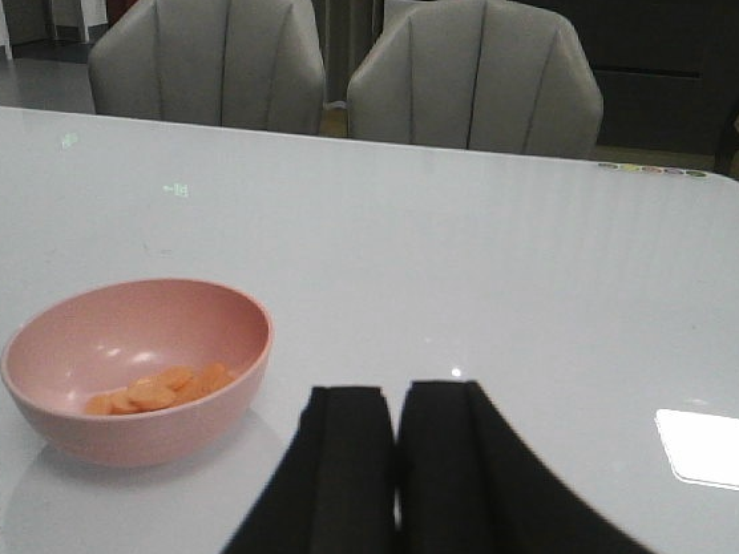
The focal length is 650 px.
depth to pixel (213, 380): 39.4 cm
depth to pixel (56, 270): 53.8 cm
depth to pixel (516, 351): 46.7 cm
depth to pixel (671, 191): 79.2 cm
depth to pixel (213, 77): 137.7 cm
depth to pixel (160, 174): 74.7 cm
